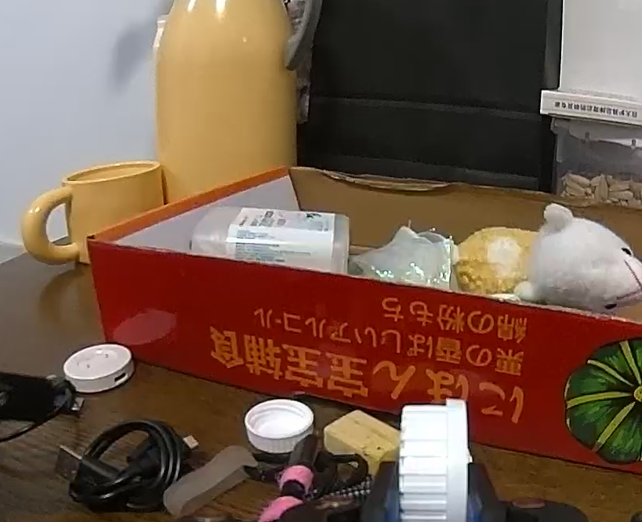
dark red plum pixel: Dark red plum not found
the surface at (337, 467) distance from the surface at (38, 38) (inches): 43.1
more remote of the surface at (379, 191) and the white ribbed cap seen at (433, 475): surface at (379, 191)
lens-to-surface at (248, 501) distance (inches): 8.2
